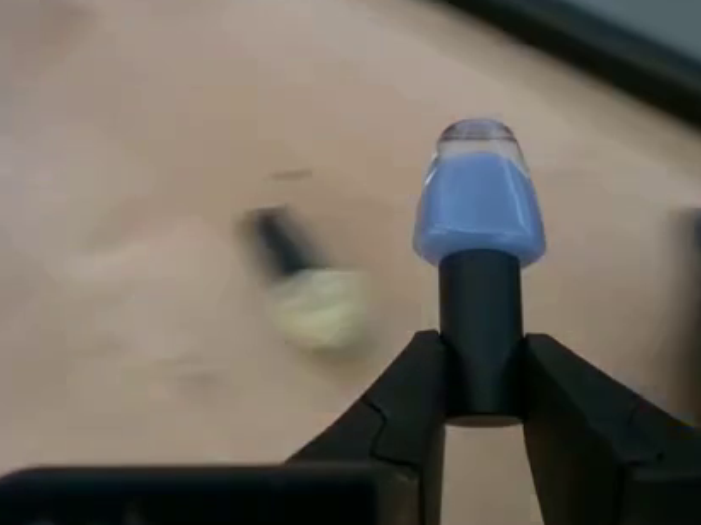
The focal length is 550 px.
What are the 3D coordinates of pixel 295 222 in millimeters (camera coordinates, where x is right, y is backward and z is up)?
(-20, -212, 15)

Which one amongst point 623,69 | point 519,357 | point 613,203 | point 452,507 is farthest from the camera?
point 623,69

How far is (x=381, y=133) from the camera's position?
230 mm

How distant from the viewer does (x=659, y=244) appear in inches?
7.34

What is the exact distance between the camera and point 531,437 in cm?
8.9

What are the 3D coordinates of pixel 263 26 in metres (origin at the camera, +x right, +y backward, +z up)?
(-0.042, -0.276, 0.115)

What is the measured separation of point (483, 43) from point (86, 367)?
0.210 metres

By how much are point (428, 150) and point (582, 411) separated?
6.60 inches

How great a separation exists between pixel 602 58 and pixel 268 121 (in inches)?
5.79

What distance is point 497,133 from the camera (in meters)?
0.114

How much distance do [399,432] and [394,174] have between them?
6.40 inches

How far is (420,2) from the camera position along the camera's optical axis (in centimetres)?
27.2

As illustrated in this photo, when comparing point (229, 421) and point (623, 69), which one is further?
point (623, 69)

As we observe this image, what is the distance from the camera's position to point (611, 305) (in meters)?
0.177

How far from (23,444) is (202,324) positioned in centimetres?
6.2

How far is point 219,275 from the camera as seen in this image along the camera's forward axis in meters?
0.205

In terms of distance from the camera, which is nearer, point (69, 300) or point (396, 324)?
point (396, 324)

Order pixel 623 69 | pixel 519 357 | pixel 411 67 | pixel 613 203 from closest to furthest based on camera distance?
pixel 519 357 → pixel 613 203 → pixel 623 69 → pixel 411 67

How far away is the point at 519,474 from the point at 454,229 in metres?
0.092

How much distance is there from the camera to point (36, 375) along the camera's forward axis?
0.194 m

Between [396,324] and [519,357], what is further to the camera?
[396,324]

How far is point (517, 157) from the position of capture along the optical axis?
0.369 feet

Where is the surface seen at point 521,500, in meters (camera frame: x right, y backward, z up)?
(0.049, -0.152, -0.068)
